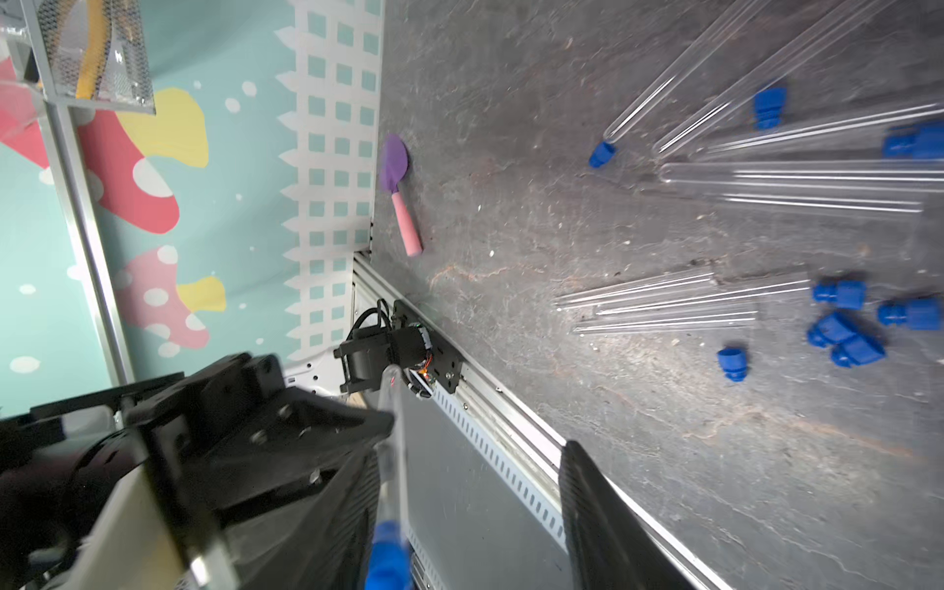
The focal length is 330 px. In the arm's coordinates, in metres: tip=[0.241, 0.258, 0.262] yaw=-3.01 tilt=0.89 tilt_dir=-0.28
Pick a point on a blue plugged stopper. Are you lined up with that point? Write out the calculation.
Blue plugged stopper: pixel (732, 359)
Where the gripper would land if lowered vertically: (710, 322)
Error right in the picture ≈ 0.018 m
Error up in the picture ≈ -0.021 m
Picture right, in the arm's axes = (cos(yaw), sin(yaw)) = (cos(-3.01), sin(-3.01)) = (-0.991, -0.131)
Picture up, in the arm's axes = (-sin(yaw), cos(yaw)) = (0.131, -0.991)
Move = error right × picture right + error up × picture up = 0.018 × (-0.991, -0.131) + (-0.021) × (0.131, -0.991) = (-0.021, 0.018) m
Goal = tip + move = (0.241, 0.258) + (-0.021, 0.018) = (0.220, 0.276) m
Length of the move = √((-0.021)² + 0.018²) = 0.028 m
Lined up (within 0.02 m)? 0.028 ≥ 0.02, so no
